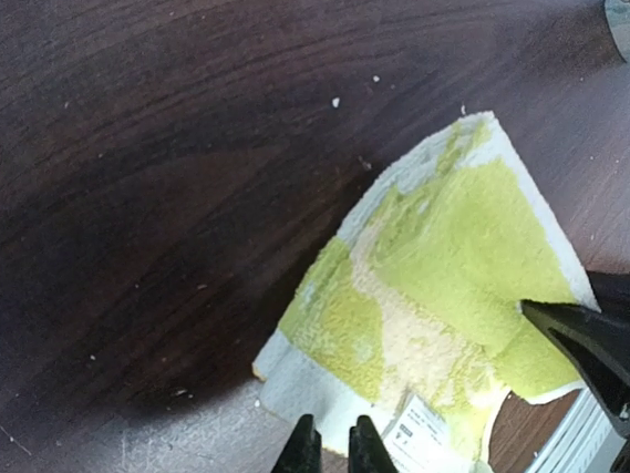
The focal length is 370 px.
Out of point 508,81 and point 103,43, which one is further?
point 508,81

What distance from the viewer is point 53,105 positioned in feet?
0.290

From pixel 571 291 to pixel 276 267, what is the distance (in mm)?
104

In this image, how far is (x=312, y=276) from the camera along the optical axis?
0.120 m

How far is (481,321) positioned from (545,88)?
15.6 centimetres

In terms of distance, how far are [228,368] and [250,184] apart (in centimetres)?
6.0

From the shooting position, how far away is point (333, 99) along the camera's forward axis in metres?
0.127

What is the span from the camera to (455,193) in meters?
0.099

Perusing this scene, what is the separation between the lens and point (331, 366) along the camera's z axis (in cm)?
10.7

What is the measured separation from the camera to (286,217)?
12.2cm

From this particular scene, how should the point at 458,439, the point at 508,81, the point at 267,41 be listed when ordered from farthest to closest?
the point at 508,81, the point at 458,439, the point at 267,41

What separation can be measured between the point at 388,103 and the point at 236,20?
0.065 m

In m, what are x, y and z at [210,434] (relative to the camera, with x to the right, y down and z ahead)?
(-0.037, 0.068, 0.114)

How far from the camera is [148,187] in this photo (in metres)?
0.103

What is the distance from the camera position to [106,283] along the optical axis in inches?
3.89

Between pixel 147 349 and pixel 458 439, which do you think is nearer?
pixel 147 349

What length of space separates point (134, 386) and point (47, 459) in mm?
46

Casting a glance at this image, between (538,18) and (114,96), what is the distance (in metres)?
0.248

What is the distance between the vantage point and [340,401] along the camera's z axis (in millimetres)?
108

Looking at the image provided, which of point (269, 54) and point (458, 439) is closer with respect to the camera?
point (269, 54)

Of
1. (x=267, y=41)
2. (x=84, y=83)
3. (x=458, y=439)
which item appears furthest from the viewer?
(x=458, y=439)

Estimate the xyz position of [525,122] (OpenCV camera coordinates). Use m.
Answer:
(0.116, -0.064, 0.177)

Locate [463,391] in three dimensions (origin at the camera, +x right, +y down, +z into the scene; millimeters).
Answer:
(65, 69, 146)
